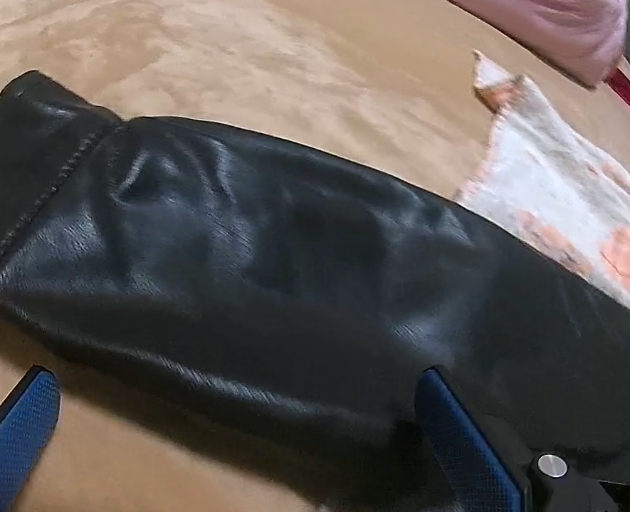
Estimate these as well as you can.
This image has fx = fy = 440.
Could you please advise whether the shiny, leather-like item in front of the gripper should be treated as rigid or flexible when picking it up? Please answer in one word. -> Flexible
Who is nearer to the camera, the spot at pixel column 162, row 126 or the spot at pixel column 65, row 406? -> Between the spot at pixel column 162, row 126 and the spot at pixel column 65, row 406, the one that comes first in depth is the spot at pixel column 65, row 406.
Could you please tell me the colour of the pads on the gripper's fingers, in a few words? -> Blue with black edges
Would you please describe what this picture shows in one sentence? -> A gripper with two blue-padded fingers is close to a shiny black, leather-like item lying on a tan fabric surface, with a white and orange patterned cloth and something pink behind it.
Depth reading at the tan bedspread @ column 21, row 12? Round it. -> The camera sees the tan bedspread @ column 21, row 12 at a depth of 8 inches.
